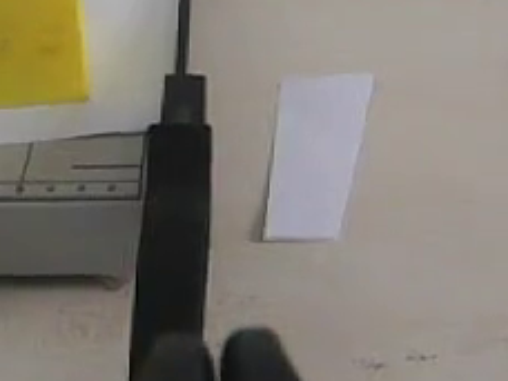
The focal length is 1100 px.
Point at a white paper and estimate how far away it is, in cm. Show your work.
Position in the image: (319, 108)
Edge pixels: (272, 151), (354, 161)
Size in the image = √((354 - 272)² + (161 - 151)²) = 83 px
Actual size ≈ 3.3 cm
Distance = focal length × actual size / size in the image = 1100 × 3.3 / 83 = 43.7 cm
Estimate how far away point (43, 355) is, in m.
0.35
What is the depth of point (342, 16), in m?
0.52
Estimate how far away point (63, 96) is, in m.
0.40
